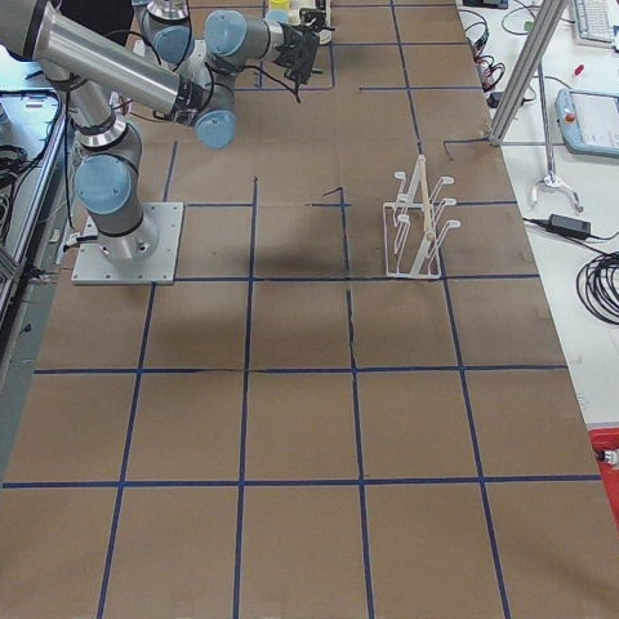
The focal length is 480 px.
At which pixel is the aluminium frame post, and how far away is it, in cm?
(544, 25), 110.1 cm
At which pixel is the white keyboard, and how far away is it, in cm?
(606, 26), 177.0 cm
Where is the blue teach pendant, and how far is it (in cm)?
(592, 123), 151.5 cm
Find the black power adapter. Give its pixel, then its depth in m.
(561, 223), 1.332 m
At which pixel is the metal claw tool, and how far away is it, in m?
(551, 181), 1.412 m
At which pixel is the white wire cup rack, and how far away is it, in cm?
(413, 237), 122.8 cm
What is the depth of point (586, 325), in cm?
119.2
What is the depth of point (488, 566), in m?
0.867
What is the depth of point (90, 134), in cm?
105.4
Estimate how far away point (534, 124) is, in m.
1.552
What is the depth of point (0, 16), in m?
0.707
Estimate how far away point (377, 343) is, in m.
1.093
